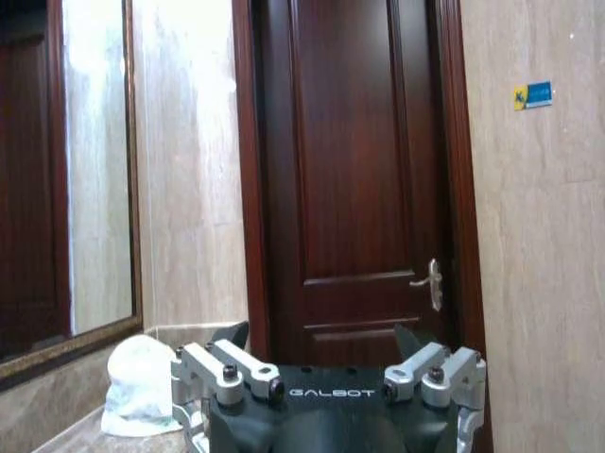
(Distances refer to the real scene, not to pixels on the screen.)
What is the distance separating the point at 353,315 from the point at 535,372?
0.62 m

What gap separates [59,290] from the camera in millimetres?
1202

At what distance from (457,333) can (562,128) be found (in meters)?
0.65

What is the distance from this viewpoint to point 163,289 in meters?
1.16

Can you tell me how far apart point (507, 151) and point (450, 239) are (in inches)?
11.65

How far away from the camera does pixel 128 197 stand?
3.428 ft

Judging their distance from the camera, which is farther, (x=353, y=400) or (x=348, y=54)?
(x=348, y=54)

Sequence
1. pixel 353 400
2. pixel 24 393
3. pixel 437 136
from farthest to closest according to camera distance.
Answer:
1. pixel 437 136
2. pixel 24 393
3. pixel 353 400

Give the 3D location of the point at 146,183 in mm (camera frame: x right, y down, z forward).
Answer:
(-620, -134, 1176)

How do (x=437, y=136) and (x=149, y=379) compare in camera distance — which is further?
(x=437, y=136)

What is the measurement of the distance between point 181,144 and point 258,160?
321 mm

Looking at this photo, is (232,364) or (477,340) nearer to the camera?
(232,364)

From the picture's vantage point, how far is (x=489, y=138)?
107.3 cm

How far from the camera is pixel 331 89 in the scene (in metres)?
1.21

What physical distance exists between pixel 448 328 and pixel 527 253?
0.33m

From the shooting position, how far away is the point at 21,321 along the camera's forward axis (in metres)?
1.27

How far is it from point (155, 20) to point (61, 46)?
394 millimetres

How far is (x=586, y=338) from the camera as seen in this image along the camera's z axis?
102.3 centimetres

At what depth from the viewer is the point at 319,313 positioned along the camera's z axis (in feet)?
3.90

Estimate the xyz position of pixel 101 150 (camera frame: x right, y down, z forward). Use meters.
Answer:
(-0.817, -0.237, 1.212)

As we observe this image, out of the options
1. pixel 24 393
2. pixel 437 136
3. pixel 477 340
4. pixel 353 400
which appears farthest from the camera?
pixel 437 136

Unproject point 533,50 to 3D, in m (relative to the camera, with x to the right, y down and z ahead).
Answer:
(0.798, -0.475, 1.073)

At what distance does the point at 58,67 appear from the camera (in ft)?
4.03
